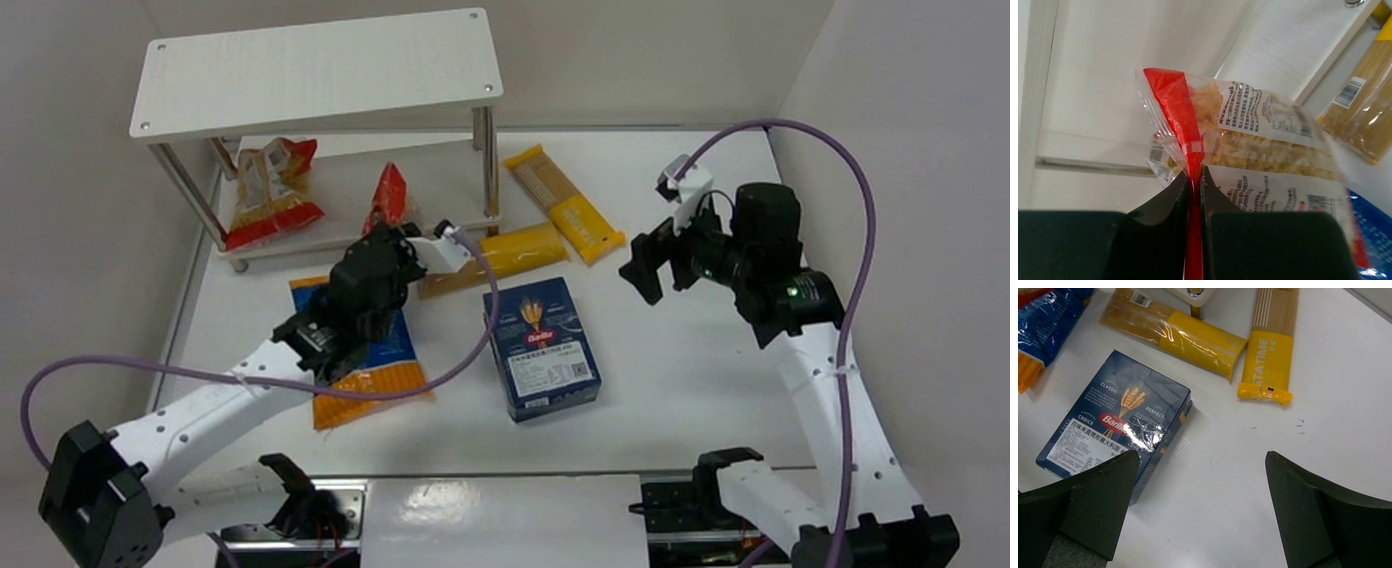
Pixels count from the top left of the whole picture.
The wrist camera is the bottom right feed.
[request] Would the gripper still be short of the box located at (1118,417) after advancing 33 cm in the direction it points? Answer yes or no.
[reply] no
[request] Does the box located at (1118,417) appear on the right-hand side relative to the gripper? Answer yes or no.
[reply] no
